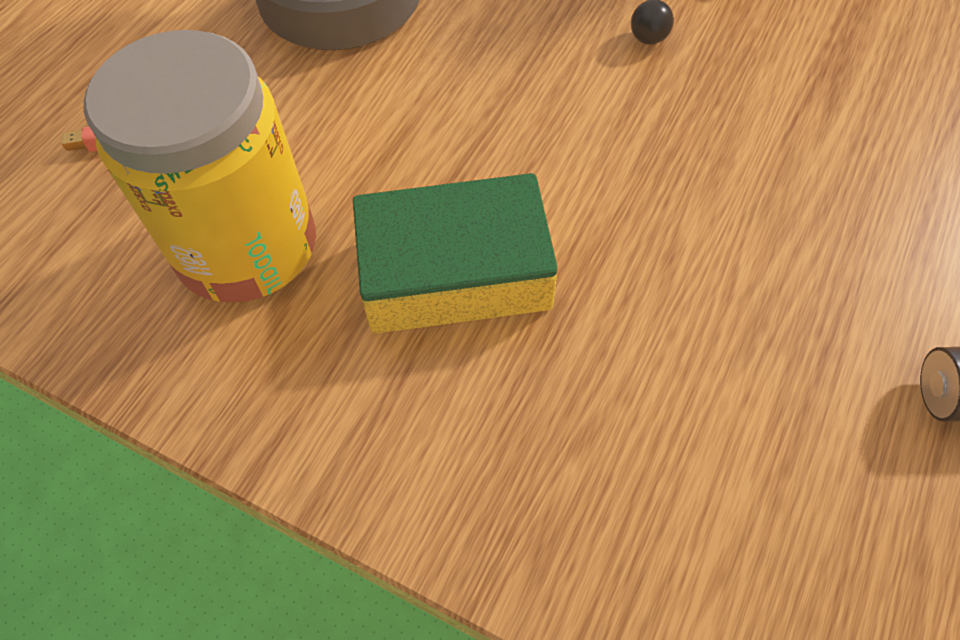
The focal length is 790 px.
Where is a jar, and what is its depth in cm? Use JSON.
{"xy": [203, 162], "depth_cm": 31.1}
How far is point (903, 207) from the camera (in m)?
0.418
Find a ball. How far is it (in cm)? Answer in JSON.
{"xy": [652, 22], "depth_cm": 46.2}
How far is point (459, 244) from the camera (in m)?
0.367
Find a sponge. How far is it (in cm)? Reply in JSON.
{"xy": [454, 253], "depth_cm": 36.4}
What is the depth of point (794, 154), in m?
0.437
